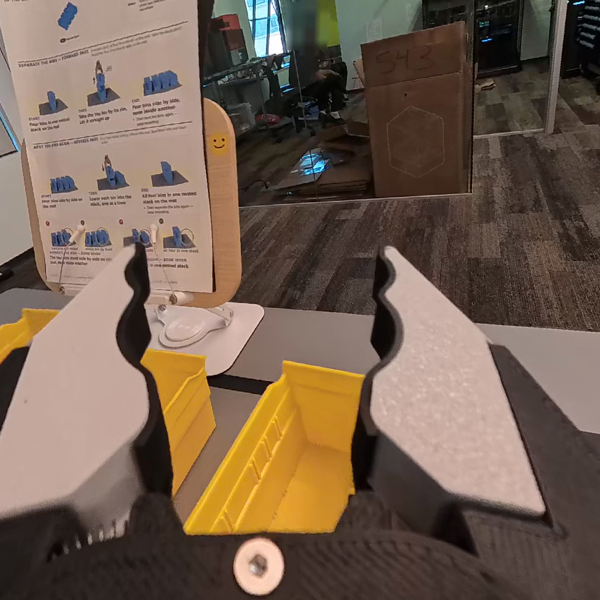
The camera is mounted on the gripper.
How far away does the cardboard box at (415, 116) sit from the point where this was shot?
2497 mm
Next, the distance between the yellow bin at (285, 462) and the cardboard box at (415, 116).
2529 mm
Could you figure out which of the point at (520, 307) and the wooden stand at (221, 203) is farther away?
the point at (520, 307)
What's the depth of the yellow bin at (285, 462) in this frame?
414 mm
